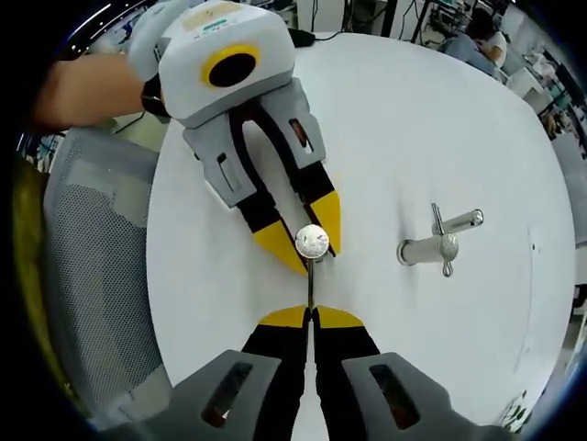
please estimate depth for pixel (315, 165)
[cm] Roughly 12.1 cm.
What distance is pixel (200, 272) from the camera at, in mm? About 171 mm from the camera.
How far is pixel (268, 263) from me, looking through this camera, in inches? I'd say 6.7 in.
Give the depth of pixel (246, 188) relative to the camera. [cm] Estimated at 11.5 cm.
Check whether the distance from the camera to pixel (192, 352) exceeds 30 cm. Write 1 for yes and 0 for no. 0
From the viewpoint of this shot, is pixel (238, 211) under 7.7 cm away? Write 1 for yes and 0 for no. 0
